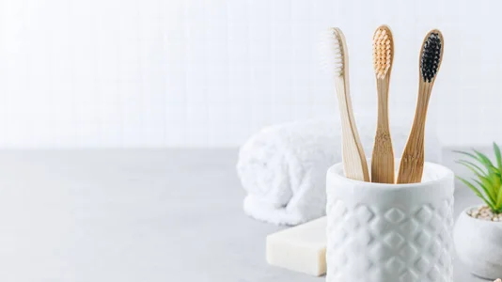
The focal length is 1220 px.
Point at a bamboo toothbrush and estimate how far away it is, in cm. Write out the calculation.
Location: (383, 125)
Edges: (383, 25), (383, 181)
Size in the image = 181 - 25 = 156 px
Real size: about 8.9 cm
Depth = focal length * real size / size in the image = 1220 * 8.9 / 156 = 69.6 cm
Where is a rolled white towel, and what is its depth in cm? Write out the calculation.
Location: (301, 166)
Edges: (244, 187), (434, 134)
Size in the image = sqrt((434 - 244)^2 + (187 - 134)^2) = 197 px
Real size: about 16.5 cm
Depth = focal length * real size / size in the image = 1220 * 16.5 / 197 = 102.2 cm
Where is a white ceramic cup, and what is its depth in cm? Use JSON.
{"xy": [389, 268], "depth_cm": 70.4}
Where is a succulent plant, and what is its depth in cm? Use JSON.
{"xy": [501, 176], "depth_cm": 84.1}
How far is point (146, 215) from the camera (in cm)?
107.5
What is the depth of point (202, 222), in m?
1.044
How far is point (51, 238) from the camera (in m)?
1.006
